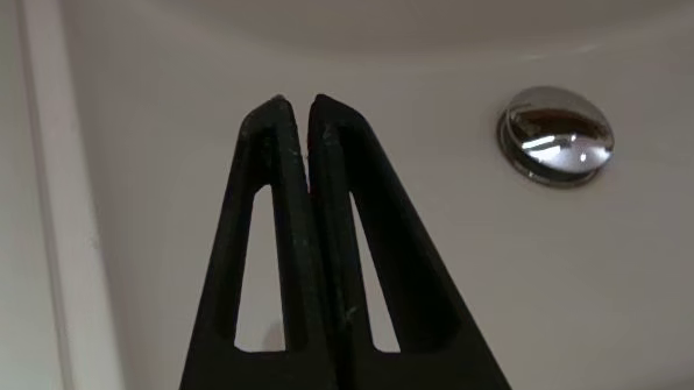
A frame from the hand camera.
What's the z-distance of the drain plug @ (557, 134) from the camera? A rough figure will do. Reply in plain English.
Seen from the camera, the drain plug @ (557, 134) lies at a depth of 19 inches.
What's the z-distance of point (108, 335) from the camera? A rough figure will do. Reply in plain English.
Seen from the camera, point (108, 335) lies at a depth of 9 inches.
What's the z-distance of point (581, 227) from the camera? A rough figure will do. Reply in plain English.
Seen from the camera, point (581, 227) lies at a depth of 18 inches.
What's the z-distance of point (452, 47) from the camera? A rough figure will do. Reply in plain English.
Seen from the camera, point (452, 47) lies at a depth of 20 inches.
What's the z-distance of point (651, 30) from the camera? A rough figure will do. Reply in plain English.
Seen from the camera, point (651, 30) lies at a depth of 22 inches.
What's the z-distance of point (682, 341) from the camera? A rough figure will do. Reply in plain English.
Seen from the camera, point (682, 341) lies at a depth of 17 inches.
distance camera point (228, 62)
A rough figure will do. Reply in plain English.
From where the picture was taken, point (228, 62) is about 18 inches away.
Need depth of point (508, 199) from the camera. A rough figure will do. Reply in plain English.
Point (508, 199) sits 18 inches from the camera.
